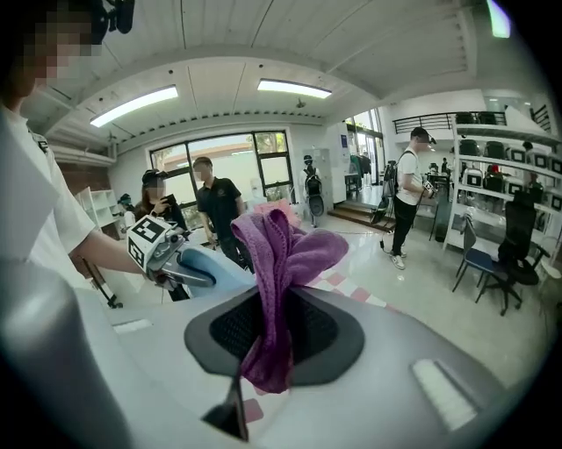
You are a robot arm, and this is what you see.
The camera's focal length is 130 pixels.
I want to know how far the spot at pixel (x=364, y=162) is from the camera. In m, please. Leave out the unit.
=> 3.949
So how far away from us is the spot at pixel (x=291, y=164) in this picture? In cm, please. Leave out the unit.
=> 355.9
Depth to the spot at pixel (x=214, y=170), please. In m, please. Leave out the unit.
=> 3.038
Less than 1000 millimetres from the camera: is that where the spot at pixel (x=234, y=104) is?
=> no
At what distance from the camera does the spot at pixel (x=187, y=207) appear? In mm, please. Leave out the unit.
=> 2913
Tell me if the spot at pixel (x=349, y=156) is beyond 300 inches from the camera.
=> no
